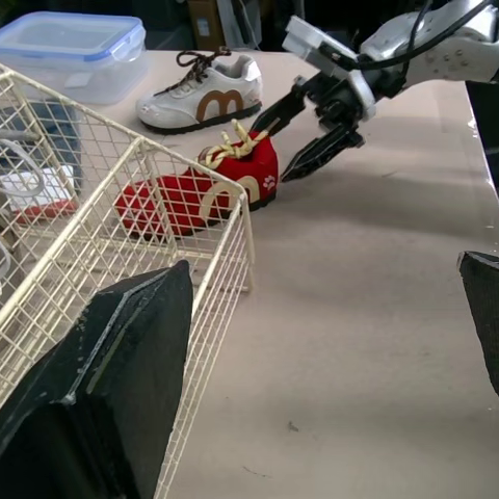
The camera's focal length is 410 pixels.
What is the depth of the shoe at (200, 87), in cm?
55.0
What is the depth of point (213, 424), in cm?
27.4
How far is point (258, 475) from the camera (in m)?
0.25
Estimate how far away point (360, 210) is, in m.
0.41
